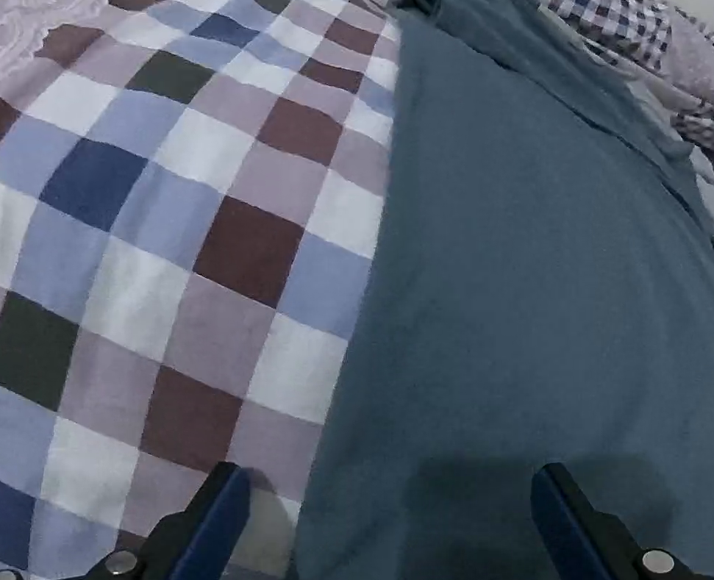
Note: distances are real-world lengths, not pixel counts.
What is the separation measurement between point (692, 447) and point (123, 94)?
26.8 centimetres

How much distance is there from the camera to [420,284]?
134 millimetres

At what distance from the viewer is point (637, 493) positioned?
13.7 cm

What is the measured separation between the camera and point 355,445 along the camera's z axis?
118 millimetres

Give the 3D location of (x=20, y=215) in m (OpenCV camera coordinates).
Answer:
(-0.090, -0.023, 0.096)

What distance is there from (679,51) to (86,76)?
1104 millimetres

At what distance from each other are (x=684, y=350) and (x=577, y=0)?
844 millimetres

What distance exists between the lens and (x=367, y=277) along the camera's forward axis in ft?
0.423

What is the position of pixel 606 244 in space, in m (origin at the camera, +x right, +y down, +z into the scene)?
(0.122, -0.026, 0.199)

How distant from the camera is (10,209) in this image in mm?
95

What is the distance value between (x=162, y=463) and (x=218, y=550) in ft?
0.103

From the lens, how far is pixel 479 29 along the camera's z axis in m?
0.323

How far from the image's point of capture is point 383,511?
0.116 meters

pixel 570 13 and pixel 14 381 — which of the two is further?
pixel 570 13

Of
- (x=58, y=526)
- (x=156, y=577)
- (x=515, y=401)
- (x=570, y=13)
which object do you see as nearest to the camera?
(x=156, y=577)

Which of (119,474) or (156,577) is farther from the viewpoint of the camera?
(119,474)

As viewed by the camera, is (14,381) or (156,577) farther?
(14,381)

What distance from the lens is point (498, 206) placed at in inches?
6.60

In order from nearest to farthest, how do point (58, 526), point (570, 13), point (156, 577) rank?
point (156, 577) → point (58, 526) → point (570, 13)

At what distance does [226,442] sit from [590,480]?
0.121 metres

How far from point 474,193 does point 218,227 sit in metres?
0.095

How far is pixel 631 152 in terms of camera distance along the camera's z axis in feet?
1.176

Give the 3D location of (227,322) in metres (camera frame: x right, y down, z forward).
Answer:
(-0.034, 0.008, 0.114)
